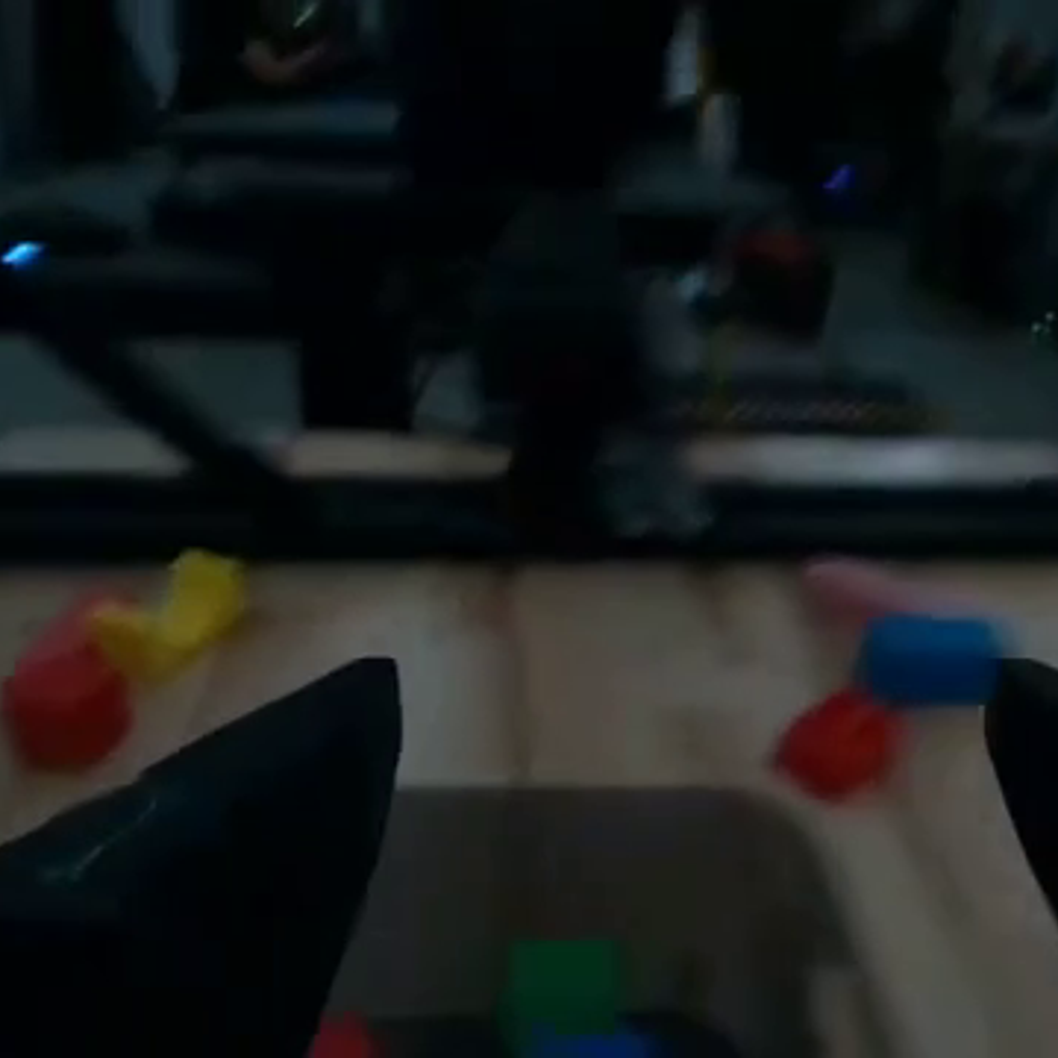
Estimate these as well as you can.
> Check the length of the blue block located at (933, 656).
6.2 cm
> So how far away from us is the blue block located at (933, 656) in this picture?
42.3 cm
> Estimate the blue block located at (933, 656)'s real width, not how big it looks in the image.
3.8 cm
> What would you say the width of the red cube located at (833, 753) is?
4.2 cm
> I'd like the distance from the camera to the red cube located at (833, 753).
37.5 cm
